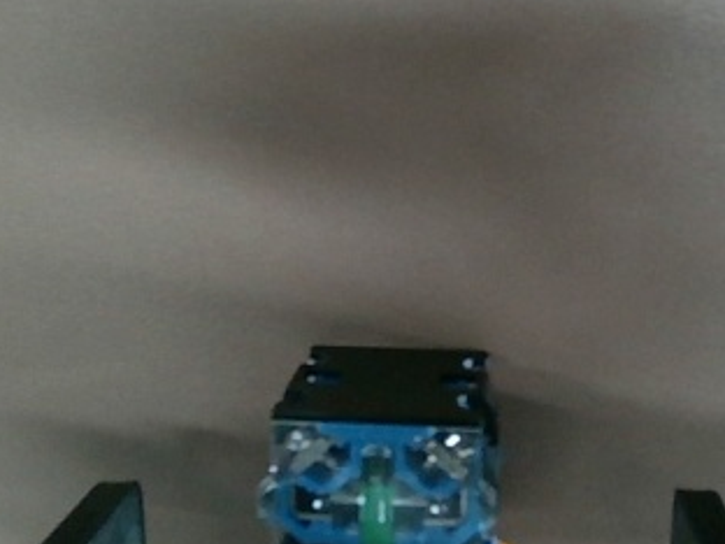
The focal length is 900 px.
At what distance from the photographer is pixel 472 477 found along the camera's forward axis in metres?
0.140

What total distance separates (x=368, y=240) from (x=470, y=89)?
0.104 feet

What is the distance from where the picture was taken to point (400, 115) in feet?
0.489

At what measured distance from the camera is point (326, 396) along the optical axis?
14.8 cm

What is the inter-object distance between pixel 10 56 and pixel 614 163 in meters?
0.103

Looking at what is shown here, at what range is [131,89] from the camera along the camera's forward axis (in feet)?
0.508

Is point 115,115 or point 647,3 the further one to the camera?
point 115,115

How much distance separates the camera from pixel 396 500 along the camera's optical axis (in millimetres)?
142

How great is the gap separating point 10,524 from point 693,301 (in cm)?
13.6

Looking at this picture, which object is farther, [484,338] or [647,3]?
[484,338]

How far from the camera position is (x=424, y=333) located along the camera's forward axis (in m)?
0.161

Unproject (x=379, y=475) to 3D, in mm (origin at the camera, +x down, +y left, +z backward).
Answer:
(31, -3, -142)

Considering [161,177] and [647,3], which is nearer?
[647,3]

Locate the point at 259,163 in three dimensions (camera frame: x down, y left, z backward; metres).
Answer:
(-0.019, 0.017, -0.156)

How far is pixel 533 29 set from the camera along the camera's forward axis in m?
0.141

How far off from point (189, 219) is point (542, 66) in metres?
0.066

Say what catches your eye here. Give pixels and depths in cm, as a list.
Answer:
- red button [384,540]: 14.4 cm

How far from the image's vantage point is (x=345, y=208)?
156mm
